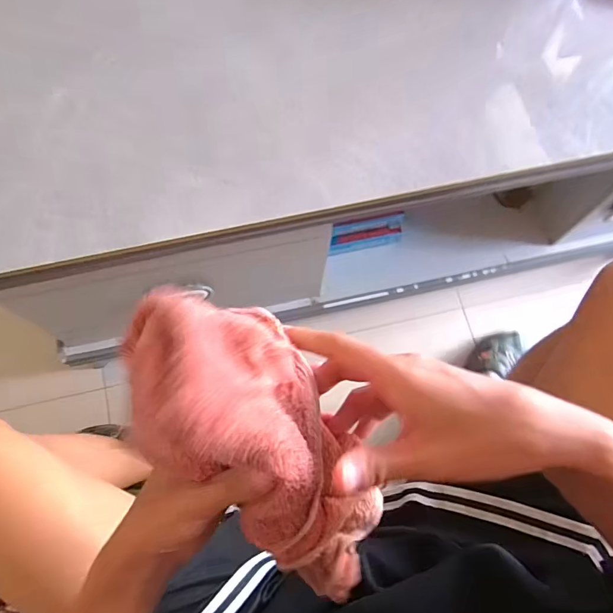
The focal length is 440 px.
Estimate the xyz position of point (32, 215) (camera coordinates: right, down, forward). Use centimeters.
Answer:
(-31.4, -9.9, 51.5)

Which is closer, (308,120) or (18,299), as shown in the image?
(308,120)

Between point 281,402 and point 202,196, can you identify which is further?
point 202,196

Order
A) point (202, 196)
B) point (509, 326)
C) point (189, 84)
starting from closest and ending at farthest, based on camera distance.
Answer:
point (202, 196) → point (189, 84) → point (509, 326)

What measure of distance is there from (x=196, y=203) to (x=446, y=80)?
0.366 metres

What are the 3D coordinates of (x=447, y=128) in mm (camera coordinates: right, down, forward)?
(175, -216, 588)

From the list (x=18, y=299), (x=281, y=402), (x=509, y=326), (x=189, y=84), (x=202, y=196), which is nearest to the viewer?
(x=281, y=402)

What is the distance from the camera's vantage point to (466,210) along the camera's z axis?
89.2 centimetres

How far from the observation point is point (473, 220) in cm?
89.8

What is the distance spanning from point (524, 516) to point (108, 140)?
2.032 feet

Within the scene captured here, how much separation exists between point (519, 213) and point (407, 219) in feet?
0.817

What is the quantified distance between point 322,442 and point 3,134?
537mm

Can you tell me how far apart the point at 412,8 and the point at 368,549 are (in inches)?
27.61

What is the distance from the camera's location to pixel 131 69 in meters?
0.595

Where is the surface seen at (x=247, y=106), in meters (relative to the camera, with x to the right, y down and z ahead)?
(-0.076, -0.248, 0.596)

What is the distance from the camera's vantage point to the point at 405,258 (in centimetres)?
90.3

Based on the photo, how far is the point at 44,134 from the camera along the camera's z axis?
553 mm

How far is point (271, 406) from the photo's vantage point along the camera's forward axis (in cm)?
21.3

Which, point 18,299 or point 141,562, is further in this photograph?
point 18,299

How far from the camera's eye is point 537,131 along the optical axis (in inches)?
23.10

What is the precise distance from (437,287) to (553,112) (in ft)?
1.192

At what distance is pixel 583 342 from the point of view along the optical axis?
0.456 m

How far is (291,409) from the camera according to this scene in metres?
0.246
